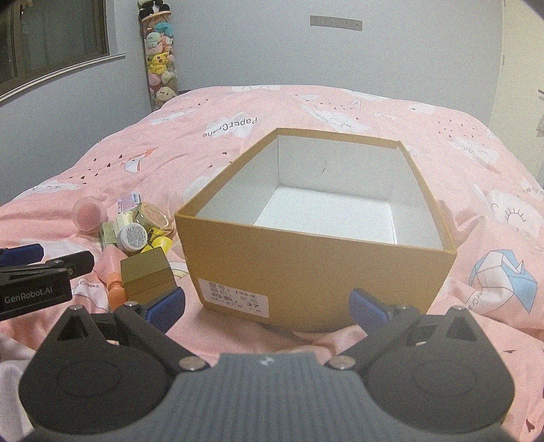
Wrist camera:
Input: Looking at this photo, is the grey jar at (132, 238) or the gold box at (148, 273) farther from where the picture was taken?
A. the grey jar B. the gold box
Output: A. the grey jar
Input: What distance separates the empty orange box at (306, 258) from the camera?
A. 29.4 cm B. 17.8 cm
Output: B. 17.8 cm
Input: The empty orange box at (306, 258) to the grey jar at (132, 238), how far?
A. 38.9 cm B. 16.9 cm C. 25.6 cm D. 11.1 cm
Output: C. 25.6 cm
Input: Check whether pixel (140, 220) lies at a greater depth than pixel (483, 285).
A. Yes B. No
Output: A. Yes
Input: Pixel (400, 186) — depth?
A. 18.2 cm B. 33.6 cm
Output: B. 33.6 cm
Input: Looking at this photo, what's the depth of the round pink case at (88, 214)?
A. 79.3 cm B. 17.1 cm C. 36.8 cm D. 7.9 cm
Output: C. 36.8 cm
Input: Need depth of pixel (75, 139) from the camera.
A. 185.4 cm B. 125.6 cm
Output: B. 125.6 cm
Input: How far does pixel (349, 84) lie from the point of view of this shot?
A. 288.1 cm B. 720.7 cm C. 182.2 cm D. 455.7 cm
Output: C. 182.2 cm
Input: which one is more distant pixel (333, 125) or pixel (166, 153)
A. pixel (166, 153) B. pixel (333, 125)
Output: B. pixel (333, 125)
